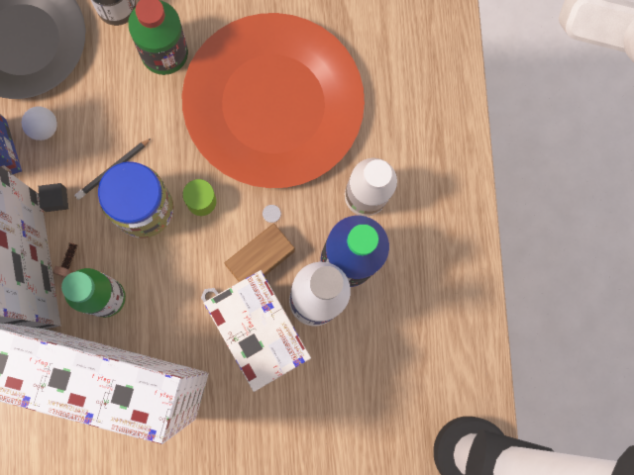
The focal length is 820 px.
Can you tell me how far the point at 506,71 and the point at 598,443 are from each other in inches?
29.93

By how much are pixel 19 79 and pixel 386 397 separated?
0.582 meters

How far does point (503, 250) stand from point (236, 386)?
82.6 cm

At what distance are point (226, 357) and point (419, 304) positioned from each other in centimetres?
23.8

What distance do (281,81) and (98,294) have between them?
350mm

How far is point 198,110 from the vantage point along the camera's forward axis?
3.238 ft

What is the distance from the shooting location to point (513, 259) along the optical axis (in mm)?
1620

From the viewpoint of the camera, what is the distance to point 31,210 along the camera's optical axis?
0.919m

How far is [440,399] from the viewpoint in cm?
96.5

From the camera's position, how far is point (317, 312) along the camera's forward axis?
32.16 inches

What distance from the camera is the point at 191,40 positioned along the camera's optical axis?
39.97 inches

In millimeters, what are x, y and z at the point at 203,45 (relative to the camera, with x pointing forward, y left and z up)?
(993, 138, 234)

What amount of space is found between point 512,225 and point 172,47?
90.7 centimetres

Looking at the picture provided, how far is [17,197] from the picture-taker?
0.873m

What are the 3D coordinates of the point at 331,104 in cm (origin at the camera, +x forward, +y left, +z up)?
(100.5, -1.8, 16.4)

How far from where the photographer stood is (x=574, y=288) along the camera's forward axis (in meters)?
1.618

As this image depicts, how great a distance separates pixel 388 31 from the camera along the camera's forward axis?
3.381 ft

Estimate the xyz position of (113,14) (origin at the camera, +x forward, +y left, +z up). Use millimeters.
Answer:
(980, 244, 267)
